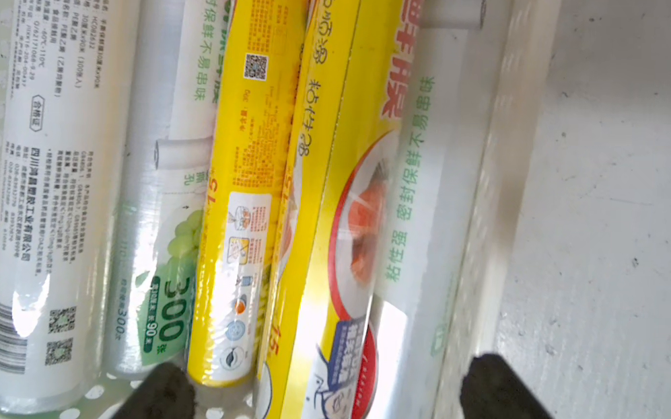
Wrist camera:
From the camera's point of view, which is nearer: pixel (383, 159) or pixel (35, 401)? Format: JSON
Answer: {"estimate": "pixel (383, 159)"}
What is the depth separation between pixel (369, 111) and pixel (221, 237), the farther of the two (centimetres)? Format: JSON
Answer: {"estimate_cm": 5.9}
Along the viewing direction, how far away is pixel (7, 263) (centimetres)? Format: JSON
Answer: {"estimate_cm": 19.4}
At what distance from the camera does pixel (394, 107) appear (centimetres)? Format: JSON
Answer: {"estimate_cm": 16.7}
